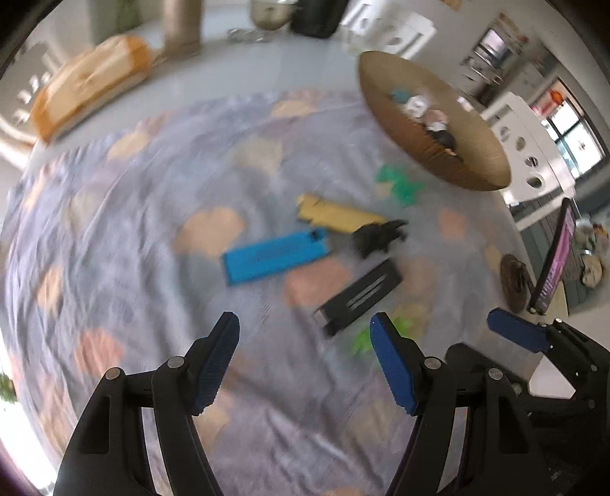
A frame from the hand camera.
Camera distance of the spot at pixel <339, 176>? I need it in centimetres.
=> about 21.8 centimetres
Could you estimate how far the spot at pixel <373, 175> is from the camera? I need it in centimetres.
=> about 23.0 centimetres
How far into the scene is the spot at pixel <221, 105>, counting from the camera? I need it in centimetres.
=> about 21.6 centimetres
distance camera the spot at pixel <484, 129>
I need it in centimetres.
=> about 26.3 centimetres
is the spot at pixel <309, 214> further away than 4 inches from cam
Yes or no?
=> yes
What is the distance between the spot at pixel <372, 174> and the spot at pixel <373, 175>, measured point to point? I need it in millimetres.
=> about 1 millimetre
